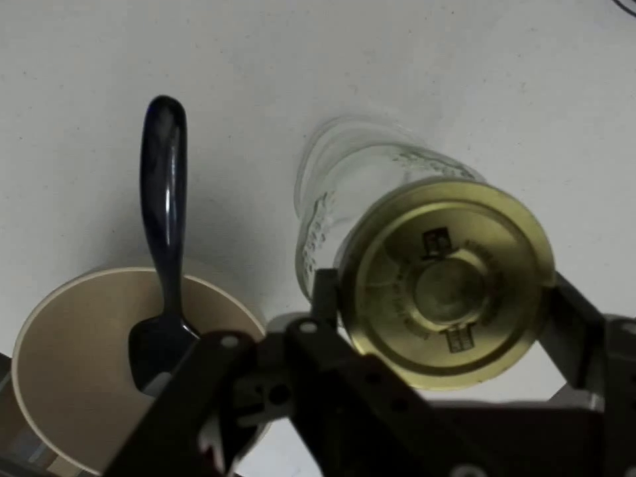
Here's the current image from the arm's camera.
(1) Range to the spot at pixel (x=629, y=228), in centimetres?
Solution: I'd estimate 34.5 centimetres.
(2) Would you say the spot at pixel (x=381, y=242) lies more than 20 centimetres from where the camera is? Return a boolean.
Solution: False
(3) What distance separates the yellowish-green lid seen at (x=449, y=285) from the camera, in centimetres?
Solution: I'd say 14.5 centimetres.
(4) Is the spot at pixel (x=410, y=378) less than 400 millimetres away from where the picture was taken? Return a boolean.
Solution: True
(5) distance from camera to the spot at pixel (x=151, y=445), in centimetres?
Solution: I'd estimate 8.5 centimetres.
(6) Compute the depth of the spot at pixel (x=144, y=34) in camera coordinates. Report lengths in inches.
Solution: It's about 11.3 inches away.
